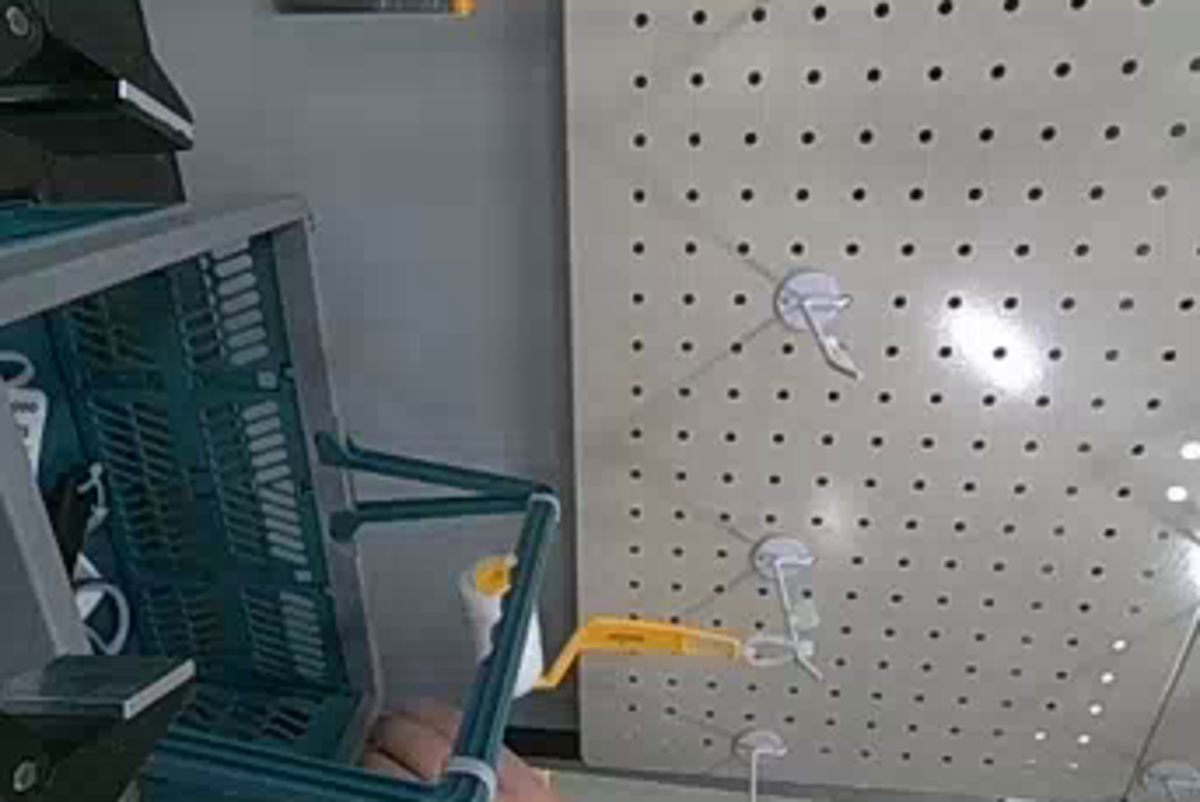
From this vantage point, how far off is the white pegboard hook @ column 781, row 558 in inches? Roughly 19.5 in.
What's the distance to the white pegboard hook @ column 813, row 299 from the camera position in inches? I'd say 16.7 in.
